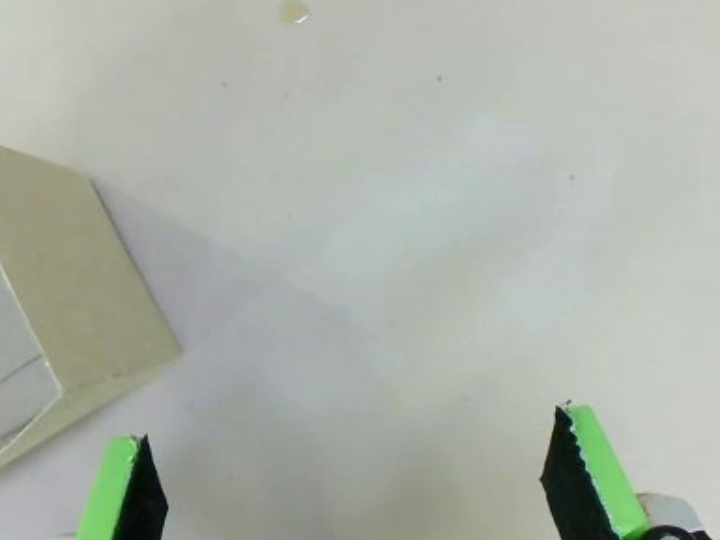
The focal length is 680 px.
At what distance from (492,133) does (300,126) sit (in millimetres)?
70

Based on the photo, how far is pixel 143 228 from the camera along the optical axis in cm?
24.7

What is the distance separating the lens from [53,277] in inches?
6.88

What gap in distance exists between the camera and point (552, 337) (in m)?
0.23

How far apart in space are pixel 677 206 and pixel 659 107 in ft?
0.12

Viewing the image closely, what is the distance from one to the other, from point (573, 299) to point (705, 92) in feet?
0.32

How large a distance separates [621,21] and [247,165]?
0.508 feet

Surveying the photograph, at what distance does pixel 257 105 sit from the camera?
24.6cm

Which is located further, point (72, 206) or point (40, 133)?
point (40, 133)

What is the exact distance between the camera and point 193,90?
24.9 cm

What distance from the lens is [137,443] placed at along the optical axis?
0.13 m

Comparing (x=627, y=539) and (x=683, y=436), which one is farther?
(x=683, y=436)

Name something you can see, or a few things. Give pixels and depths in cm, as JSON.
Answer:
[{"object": "carrier", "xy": [73, 283], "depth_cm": 18.6}]

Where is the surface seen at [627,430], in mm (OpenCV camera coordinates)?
(98, 58, 230)

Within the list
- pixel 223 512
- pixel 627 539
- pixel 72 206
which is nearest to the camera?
pixel 627 539

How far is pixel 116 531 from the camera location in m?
0.10

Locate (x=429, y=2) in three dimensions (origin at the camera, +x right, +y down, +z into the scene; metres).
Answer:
(0.027, -0.101, 0.244)

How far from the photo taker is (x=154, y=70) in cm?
25.0
